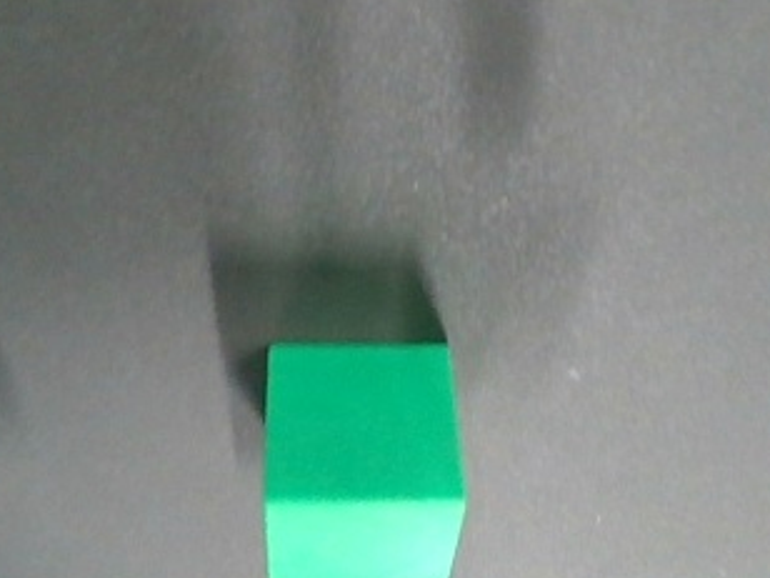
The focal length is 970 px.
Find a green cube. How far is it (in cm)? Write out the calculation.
Position in the image: (363, 441)
Endpoints: (266, 467), (461, 467)
Size in the image = 461 - 266 = 195 px
Actual size ~ 3.3 cm
Distance = focal length * actual size / size in the image = 970 * 3.3 / 195 = 16.4 cm
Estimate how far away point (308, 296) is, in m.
0.176
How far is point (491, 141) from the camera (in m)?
0.151
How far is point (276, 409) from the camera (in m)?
0.175
